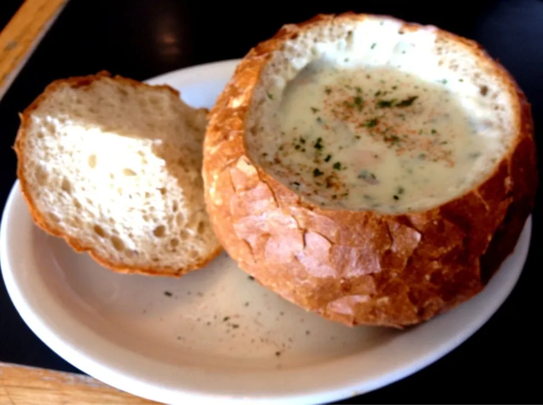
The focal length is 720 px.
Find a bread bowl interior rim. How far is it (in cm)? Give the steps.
Position in the image: (402, 57)
Opposite edges: (248, 107), (520, 107)
Size in pixels = 520 - 248 = 272 px
True size ~ 12.6 cm
Distance = focal length * true size / size in pixels = 720 * 12.6 / 272 = 33.4 cm
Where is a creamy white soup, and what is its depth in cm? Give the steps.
Position in the image: (371, 139)
Opposite edges: (278, 129), (483, 151)
Size in pixels = sqrt((483 - 278)**2 + (151 - 129)**2) = 206 px
True size ~ 9.2 cm
Distance = focal length * true size / size in pixels = 720 * 9.2 / 206 = 32.2 cm
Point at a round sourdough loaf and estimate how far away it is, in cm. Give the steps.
Position in the image: (323, 189)
Opposite edges: (205, 146), (533, 189)
Size in pixels = sqrt((533 - 205)**2 + (189 - 146)**2) = 331 px
True size ~ 14.3 cm
Distance = focal length * true size / size in pixels = 720 * 14.3 / 331 = 31.1 cm
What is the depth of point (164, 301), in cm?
34.4
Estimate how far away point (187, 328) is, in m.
0.333
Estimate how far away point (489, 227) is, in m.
0.295
